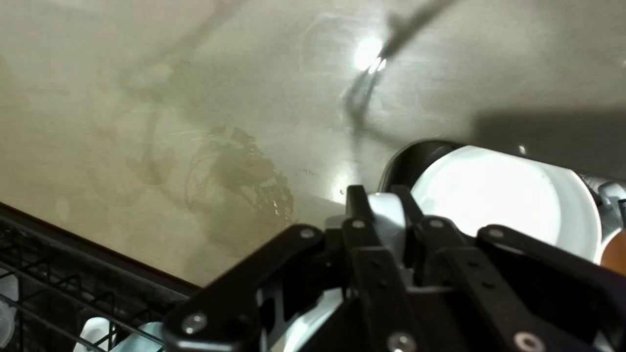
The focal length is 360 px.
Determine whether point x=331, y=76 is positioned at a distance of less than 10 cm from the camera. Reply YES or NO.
NO
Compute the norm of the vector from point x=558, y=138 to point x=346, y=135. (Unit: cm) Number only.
11.9
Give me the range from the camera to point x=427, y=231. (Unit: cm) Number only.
12.7
